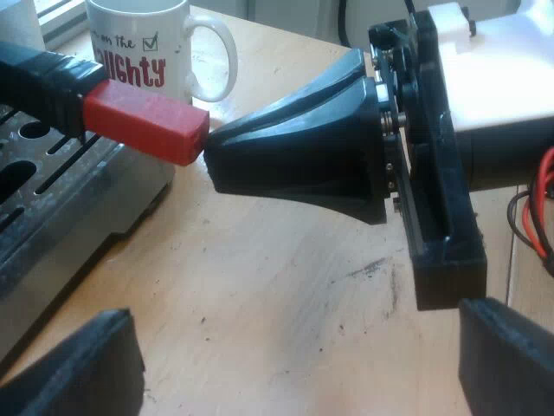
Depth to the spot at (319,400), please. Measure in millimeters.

287 mm

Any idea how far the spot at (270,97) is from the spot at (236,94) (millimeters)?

32 mm

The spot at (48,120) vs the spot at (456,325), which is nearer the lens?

The spot at (48,120)

